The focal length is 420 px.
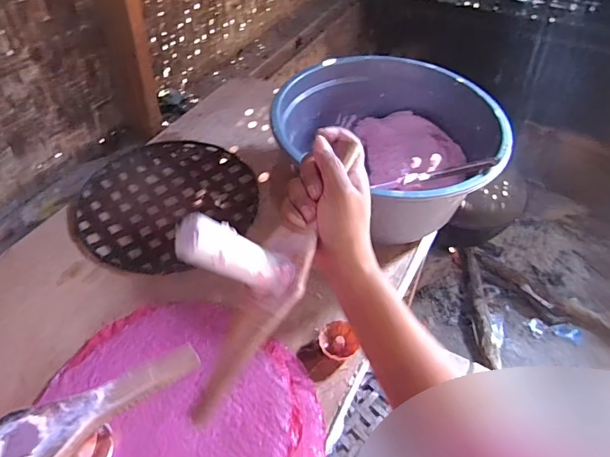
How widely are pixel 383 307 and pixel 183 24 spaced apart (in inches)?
42.27

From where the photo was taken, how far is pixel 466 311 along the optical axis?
70.82 inches

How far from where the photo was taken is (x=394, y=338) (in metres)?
0.395

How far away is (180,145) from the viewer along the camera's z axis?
3.120 feet

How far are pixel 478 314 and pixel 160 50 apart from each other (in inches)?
58.97

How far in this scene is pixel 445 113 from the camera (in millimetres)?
905

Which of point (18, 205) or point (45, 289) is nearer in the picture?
point (45, 289)

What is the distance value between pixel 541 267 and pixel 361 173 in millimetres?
1816

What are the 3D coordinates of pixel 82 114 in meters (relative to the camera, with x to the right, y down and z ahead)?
(-0.533, -0.272, 0.975)

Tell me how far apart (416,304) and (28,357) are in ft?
5.010

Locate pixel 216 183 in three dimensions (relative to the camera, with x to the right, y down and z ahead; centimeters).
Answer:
(-19.0, -9.7, 88.5)

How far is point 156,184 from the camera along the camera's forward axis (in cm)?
87.4

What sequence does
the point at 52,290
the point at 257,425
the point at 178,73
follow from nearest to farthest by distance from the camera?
the point at 257,425 < the point at 52,290 < the point at 178,73

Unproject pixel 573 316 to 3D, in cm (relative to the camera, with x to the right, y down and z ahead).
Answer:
(110.7, 36.4, 179.7)

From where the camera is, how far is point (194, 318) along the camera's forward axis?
66.2 cm

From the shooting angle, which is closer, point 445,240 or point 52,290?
point 52,290

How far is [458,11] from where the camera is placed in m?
1.873

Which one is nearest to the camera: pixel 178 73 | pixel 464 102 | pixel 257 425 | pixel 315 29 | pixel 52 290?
pixel 257 425

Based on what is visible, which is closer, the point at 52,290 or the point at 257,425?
the point at 257,425

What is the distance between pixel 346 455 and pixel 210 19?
50.70 inches

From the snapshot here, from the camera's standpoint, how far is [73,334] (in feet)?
2.150

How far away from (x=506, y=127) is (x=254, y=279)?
2.003ft

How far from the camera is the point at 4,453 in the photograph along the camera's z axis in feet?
0.933
